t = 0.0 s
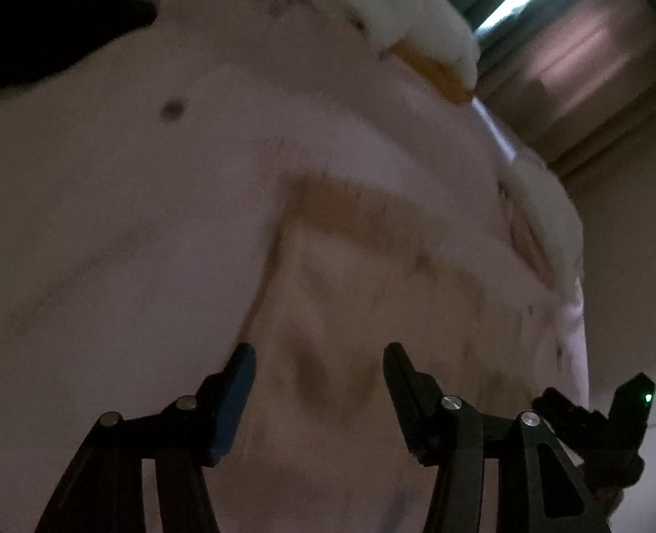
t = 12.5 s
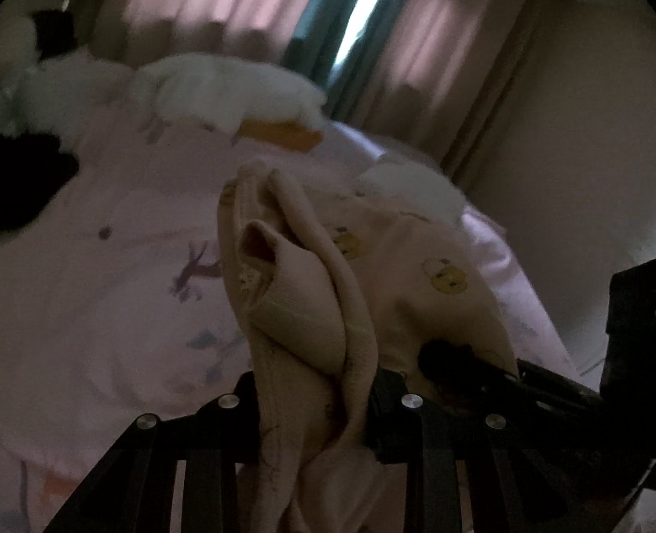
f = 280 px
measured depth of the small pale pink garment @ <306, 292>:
10 centimetres.
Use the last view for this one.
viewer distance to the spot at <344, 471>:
8 centimetres.
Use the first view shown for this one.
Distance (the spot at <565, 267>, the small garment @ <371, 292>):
48 centimetres.
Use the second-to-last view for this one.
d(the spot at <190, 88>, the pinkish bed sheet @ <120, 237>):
17 centimetres.
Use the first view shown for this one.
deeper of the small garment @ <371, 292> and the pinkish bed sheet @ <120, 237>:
The small garment.
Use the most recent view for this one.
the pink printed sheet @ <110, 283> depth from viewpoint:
28 centimetres.
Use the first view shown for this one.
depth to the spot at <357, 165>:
27 centimetres.
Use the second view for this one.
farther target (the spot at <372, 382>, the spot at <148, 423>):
The spot at <372, 382>.
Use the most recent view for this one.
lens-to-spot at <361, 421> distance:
8 centimetres.
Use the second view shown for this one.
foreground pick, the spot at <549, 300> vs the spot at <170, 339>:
The spot at <170, 339>.
